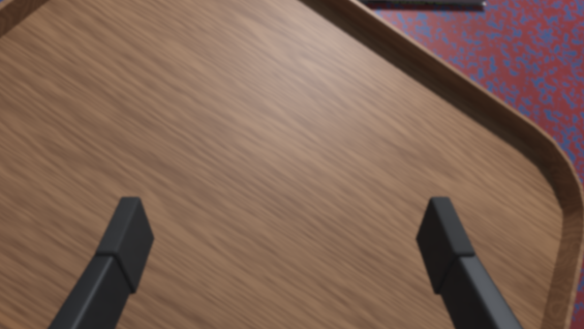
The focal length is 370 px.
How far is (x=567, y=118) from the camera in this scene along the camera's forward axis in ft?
0.865

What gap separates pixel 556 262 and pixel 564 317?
3.5 centimetres

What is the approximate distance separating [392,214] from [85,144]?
0.508ft

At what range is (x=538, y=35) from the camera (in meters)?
0.285

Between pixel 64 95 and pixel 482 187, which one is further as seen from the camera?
pixel 482 187

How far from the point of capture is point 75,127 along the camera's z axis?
168 millimetres

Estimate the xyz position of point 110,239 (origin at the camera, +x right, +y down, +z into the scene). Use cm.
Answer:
(-5.3, 2.2, 10.6)

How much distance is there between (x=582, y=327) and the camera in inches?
8.29

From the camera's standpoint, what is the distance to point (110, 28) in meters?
0.188

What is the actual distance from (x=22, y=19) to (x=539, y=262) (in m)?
0.301

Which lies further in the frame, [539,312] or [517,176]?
[517,176]

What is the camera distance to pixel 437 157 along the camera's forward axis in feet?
0.716

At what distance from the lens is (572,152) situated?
25.4 cm

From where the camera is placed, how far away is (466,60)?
25.5 centimetres

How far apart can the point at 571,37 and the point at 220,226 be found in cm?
30.7

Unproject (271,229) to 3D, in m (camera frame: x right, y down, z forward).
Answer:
(-0.010, 0.031, 0.177)

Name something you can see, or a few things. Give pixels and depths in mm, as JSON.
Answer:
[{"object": "tray", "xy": [241, 168], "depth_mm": 183}]
